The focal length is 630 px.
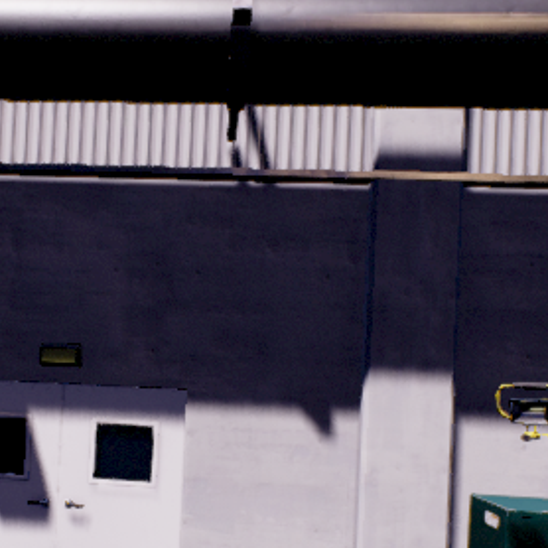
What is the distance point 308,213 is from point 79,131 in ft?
9.56

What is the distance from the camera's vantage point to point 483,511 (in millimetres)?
6687

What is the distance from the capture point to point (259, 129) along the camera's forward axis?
791cm

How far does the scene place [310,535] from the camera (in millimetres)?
7142

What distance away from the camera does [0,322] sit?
715cm

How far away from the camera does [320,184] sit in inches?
310

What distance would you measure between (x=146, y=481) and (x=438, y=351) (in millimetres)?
3656

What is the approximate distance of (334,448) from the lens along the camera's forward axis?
7348 mm

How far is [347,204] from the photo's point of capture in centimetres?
787

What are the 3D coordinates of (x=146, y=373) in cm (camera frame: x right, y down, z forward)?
(-151, 119, 725)

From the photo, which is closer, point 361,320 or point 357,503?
point 357,503

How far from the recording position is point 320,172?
762 centimetres

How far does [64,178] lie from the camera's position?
297 inches

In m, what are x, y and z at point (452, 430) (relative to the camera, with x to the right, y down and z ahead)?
(1.94, 1.80, 7.37)

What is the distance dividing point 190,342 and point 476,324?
10.8 ft

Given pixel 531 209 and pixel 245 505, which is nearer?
pixel 245 505

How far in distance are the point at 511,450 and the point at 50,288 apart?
5667 mm

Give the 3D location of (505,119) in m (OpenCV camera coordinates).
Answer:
(2.55, -1.68, 8.24)

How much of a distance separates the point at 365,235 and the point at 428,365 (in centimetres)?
166

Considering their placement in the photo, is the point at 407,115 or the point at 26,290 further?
the point at 407,115

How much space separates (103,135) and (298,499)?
16.1 ft
